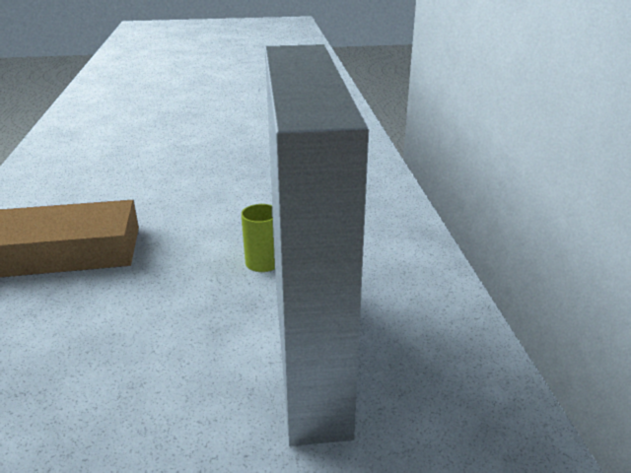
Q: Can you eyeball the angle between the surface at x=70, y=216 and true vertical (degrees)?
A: 90
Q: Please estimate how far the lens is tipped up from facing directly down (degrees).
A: 59
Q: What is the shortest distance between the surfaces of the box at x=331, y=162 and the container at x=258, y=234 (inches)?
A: 1.3
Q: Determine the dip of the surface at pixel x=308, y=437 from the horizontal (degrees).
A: 90
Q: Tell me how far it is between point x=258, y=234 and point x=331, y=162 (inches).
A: 10.8
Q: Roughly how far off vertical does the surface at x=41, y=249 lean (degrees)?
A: 0
